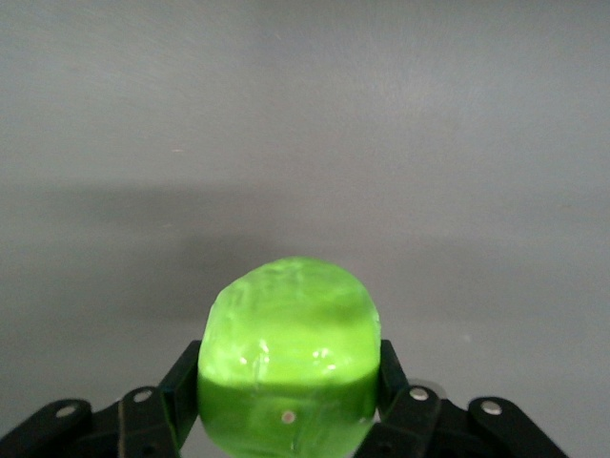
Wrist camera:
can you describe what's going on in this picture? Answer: a black gripper is at the bottom of the frame with a shiny, bright green rounded object between its two fingers. behind it is a plain grey surface with some soft, darker shadowy bands, and nothing else stands out.
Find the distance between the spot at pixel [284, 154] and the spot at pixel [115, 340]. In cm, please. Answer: 23 centimeters
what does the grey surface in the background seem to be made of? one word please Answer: metal
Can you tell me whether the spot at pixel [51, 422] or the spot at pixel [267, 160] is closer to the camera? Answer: The spot at pixel [51, 422]
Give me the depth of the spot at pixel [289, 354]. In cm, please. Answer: 12 centimeters
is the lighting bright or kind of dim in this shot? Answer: it's kind of dim, with a dull grey look across most of the frame.
